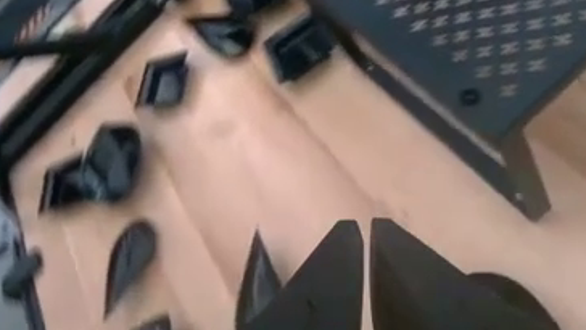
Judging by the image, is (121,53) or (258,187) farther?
(121,53)

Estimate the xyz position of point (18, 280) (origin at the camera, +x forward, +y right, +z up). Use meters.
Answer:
(0.575, -0.294, -0.124)

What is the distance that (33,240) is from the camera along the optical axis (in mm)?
605

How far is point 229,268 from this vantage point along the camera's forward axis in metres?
0.444

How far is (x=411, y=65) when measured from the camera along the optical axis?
0.261 metres

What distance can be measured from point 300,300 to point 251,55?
483mm

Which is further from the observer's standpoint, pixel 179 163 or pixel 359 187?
pixel 179 163

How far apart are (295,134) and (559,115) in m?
0.214

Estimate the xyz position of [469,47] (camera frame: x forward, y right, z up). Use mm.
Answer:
(247, 85, 57)

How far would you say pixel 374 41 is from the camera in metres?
0.280

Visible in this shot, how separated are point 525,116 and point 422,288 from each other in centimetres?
17.5

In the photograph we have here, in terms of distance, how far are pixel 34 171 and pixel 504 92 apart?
0.600 m

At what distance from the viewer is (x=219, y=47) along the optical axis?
1.787 feet

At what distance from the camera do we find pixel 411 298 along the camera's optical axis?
0.239ft

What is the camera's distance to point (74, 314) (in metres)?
0.521

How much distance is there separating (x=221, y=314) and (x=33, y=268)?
265 mm

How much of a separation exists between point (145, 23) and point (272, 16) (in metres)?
0.196

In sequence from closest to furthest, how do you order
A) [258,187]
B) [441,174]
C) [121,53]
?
[441,174] → [258,187] → [121,53]

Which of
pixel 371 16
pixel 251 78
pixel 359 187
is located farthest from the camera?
pixel 251 78

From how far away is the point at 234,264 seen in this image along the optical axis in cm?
44.4

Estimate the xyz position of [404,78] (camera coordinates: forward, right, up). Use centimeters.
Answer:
(26.7, 5.8, 4.5)

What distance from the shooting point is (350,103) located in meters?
0.445

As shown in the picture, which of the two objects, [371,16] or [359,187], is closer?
[371,16]
